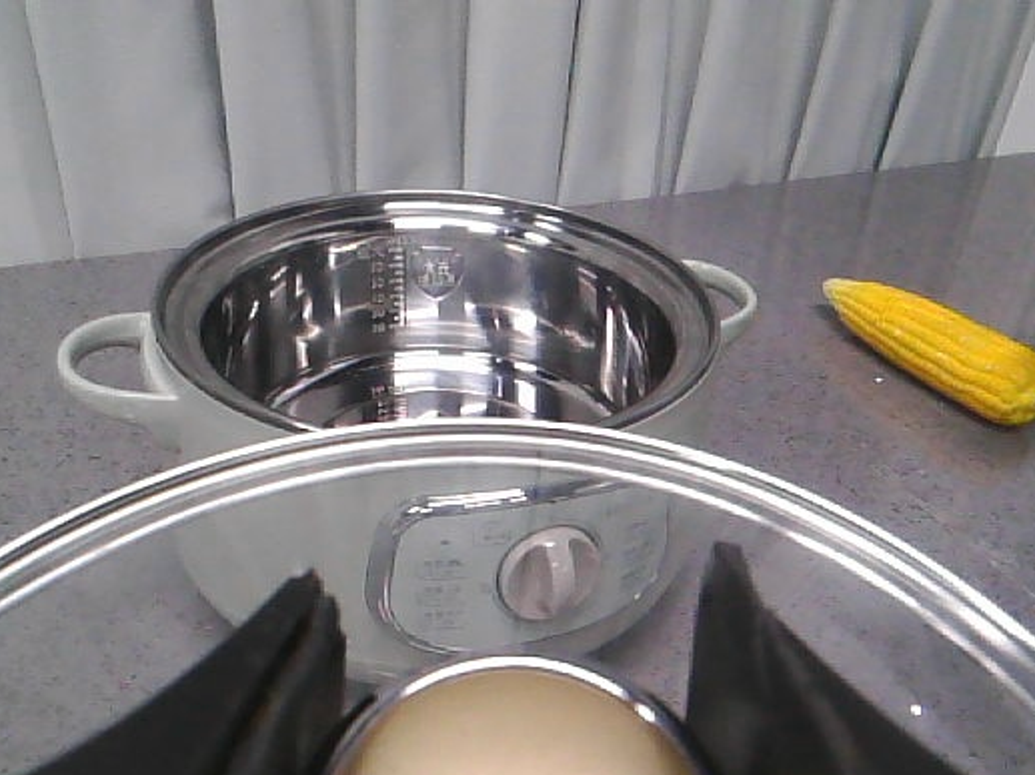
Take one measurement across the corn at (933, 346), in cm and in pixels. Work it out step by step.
True size ≈ 5.0 cm
Opposite edges: (918, 378), (952, 310)
Size in pixels = √((952 − 918)² + (378 − 310)²) = 76 px
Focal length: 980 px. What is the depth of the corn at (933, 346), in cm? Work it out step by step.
Distance = focal length × true size / size in pixels = 980 × 5.0 / 76 = 64.5 cm
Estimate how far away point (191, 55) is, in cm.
68.0
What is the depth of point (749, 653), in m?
0.11
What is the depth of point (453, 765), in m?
0.10
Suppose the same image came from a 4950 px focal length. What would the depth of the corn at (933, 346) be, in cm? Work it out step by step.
Distance = focal length × true size / size in pixels = 4950 × 5.0 / 76 = 325.7 cm
